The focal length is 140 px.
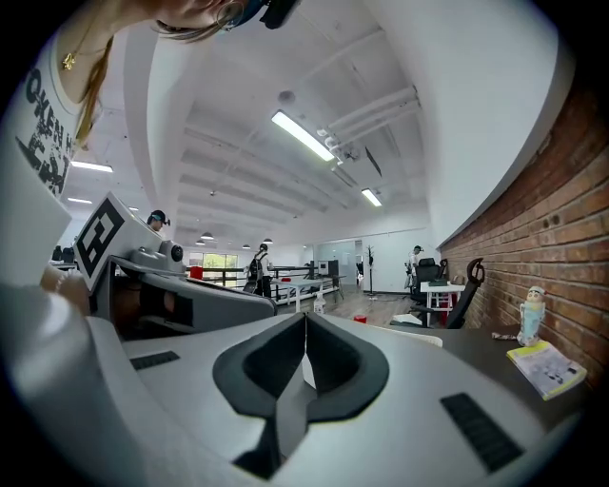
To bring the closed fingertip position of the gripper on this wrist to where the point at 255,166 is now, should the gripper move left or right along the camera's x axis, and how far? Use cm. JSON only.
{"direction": "left", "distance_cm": 132.5}

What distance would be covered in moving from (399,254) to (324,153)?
13.419ft

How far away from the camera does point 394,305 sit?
3224mm

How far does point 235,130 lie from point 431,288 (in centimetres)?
401.9

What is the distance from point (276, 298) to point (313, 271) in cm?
190.4

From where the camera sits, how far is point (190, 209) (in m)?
5.075

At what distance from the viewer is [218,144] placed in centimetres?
224.1

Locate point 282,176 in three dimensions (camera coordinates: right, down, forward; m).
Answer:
(-0.692, -1.966, 3.938)

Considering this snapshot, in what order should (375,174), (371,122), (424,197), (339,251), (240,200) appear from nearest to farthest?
(371,122) → (375,174) → (424,197) → (240,200) → (339,251)

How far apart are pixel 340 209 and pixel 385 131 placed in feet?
13.470

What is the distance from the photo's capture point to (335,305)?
3.747 m

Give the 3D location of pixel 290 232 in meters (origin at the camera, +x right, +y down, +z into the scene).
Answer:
(-0.772, -0.559, 7.270)

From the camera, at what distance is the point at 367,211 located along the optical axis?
5.248 metres

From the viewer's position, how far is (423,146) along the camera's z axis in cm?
177.2

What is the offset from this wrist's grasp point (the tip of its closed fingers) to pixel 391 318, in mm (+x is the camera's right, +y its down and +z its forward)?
(1757, 1474, 2369)

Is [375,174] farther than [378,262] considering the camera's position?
No

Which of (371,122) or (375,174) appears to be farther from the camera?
(375,174)

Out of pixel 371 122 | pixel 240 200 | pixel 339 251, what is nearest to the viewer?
pixel 371 122

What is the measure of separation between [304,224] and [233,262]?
12.148 feet

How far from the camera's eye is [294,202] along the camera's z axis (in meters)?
5.707

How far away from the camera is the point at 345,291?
5.465m

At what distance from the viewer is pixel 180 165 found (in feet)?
9.386

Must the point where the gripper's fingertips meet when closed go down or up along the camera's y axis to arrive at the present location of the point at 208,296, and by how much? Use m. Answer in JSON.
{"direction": "up", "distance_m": 0.018}

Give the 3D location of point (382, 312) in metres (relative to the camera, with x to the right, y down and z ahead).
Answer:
(1.751, 1.587, 2.880)

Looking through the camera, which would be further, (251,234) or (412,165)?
(251,234)

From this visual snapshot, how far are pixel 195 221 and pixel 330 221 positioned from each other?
20.696ft

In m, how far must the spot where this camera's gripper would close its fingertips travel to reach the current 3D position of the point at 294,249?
6.025
